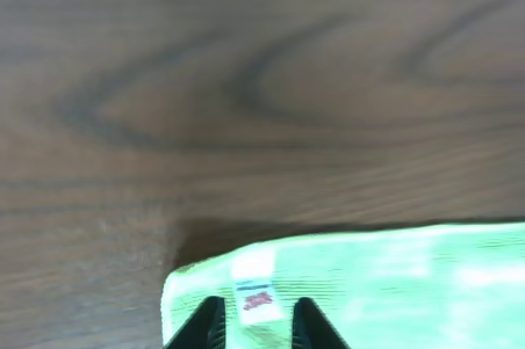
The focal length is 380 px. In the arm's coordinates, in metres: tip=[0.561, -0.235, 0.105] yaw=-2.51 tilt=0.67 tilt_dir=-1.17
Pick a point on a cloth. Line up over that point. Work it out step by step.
Cloth: pixel (468, 306)
Going straight down, the gripper lands at: (218, 283)
Offset right in the picture ≈ 0.146 m
Offset up in the picture ≈ -0.014 m
Picture right, in the arm's axes = (cos(yaw), sin(yaw)) = (cos(-2.51), sin(-2.51)) = (-0.807, -0.590)
Picture up, in the arm's axes = (-sin(yaw), cos(yaw)) = (0.590, -0.807)
Move = offset right * picture right + offset up * picture up = 0.146 * (-0.807, -0.590) + (-0.014) * (0.590, -0.807) = (-0.126, -0.075) m
Target = tip + move = (0.561, -0.235) + (-0.126, -0.075) = (0.435, -0.310) m
Length of the move = sqrt((-0.126)^2 + (-0.075)^2) = 0.147 m
Lined up before moving (within 0.02 m)? 0.147 >= 0.02, so no
